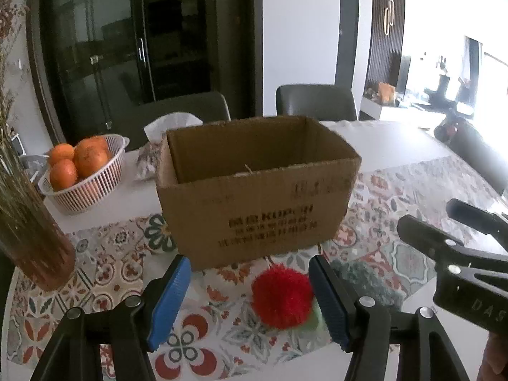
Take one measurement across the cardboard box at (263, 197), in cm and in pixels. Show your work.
Real size ≈ 20.6 cm
Edges: (249, 119), (273, 253)
Size in pixels = √((273 − 249)² + (253 − 119)²) = 136 px
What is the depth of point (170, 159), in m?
0.309
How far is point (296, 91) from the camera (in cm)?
70.4
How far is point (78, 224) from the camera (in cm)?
36.6
